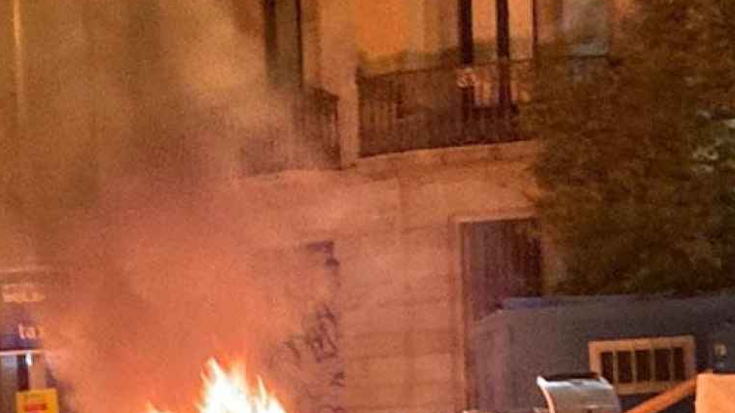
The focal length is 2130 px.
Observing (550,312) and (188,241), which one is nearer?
(550,312)

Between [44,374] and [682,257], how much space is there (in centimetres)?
570

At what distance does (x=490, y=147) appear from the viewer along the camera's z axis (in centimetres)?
2049

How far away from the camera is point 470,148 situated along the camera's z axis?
20.6 metres

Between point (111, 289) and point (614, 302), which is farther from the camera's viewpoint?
point (111, 289)

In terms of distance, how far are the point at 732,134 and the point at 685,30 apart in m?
1.02

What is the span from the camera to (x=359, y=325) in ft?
71.3

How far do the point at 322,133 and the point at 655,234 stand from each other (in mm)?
4467

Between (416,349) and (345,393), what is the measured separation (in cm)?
107

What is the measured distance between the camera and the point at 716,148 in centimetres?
1867

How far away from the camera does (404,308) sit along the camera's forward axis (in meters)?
21.4

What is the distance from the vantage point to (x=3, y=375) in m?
27.1

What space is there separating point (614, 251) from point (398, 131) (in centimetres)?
313

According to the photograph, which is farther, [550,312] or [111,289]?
[111,289]

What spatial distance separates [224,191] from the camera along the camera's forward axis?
21888 mm

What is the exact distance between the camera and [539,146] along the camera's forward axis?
65.4ft

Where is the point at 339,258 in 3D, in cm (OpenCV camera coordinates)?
(-29, 54, 2208)

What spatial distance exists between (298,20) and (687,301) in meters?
6.56

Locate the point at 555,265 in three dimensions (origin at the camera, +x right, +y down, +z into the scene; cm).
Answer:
(183, 58, 2074)

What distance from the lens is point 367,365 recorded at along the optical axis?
2158 cm

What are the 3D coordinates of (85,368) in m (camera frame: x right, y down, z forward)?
(-2.93, 1.68, 21.99)
